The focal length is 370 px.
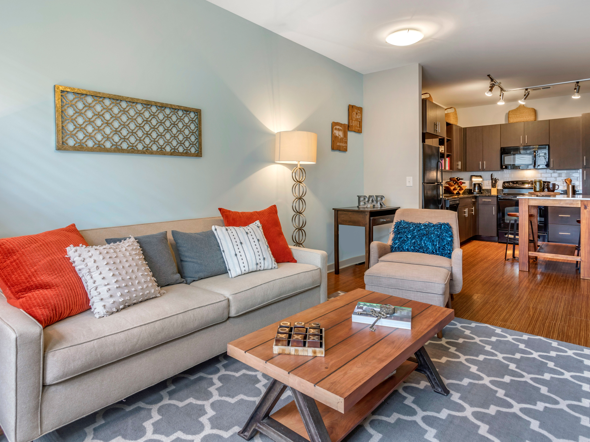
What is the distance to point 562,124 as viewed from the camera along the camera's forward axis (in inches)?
250

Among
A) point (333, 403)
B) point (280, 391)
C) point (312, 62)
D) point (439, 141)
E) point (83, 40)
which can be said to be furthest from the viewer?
point (439, 141)

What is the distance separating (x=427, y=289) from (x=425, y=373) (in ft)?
2.75

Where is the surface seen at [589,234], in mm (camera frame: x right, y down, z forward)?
(3160, 147, 4141)

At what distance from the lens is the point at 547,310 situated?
3.23 meters

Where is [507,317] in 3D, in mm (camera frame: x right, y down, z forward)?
(1704, 775, 3070)

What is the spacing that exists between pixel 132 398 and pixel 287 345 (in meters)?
1.01

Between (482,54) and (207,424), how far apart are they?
15.2 ft

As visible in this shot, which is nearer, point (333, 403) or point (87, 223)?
point (333, 403)

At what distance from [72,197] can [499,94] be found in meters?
6.73

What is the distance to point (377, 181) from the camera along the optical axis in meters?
5.08

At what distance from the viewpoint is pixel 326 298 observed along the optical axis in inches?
117

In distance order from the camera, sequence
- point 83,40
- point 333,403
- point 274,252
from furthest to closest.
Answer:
point 274,252 → point 83,40 → point 333,403

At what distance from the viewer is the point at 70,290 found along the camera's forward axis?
1766mm

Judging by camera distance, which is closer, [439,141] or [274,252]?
[274,252]

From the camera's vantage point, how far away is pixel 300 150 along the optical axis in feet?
11.5

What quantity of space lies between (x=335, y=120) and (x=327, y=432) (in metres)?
3.81

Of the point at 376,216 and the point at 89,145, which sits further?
the point at 376,216

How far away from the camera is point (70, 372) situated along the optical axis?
1481 millimetres

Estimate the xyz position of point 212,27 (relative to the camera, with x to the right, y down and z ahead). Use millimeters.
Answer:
(-690, -1613, 3085)

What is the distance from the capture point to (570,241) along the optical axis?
20.0ft

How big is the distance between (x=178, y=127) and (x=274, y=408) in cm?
210

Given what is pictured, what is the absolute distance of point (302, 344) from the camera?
59.6 inches
